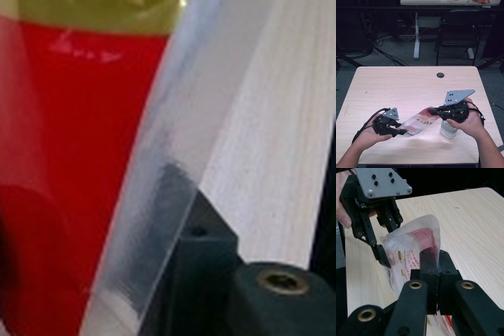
Depth to the bag near (62, 104), please. Measure in m. Leave out the unit. -> 0.068
Estimate depth: the spot at (278, 321). Measure in m. Leave out the unit. -> 0.072
Is the spot at (311, 329) less than 0.2m from the camera? Write 1 for yes and 0 for no. -> 1
Depth reading at the spot at (83, 326)? Measure in m. Leave out the unit. -> 0.081
Need depth of the spot at (43, 207) from the camera. Measure in m. Leave out the unit. -> 0.076
What's the camera depth reading for the spot at (114, 255)? Measure in m. Leave out the unit. -> 0.076
How far into the scene is the spot at (263, 311), counting from the camera? Measure in m. Leave out the unit. -> 0.074
What's the distance from my viewpoint to the spot at (175, 305)? Measure in m. Leave out the unit. -> 0.085
